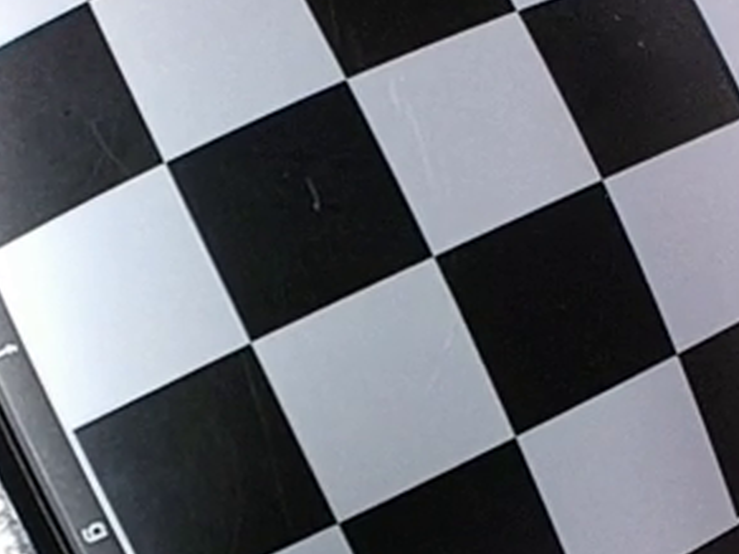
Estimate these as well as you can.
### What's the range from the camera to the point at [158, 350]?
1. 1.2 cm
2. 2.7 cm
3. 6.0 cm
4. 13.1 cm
4

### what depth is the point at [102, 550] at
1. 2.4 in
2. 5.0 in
2

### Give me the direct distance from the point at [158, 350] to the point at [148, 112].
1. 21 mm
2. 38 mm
2

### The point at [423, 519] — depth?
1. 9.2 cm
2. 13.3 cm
2

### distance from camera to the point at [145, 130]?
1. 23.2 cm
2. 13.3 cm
2

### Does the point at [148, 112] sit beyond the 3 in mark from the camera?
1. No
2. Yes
2

